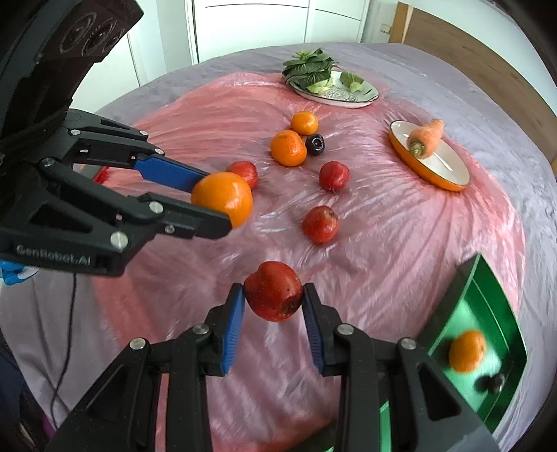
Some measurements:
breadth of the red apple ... 3 centimetres.
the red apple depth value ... 10 centimetres.
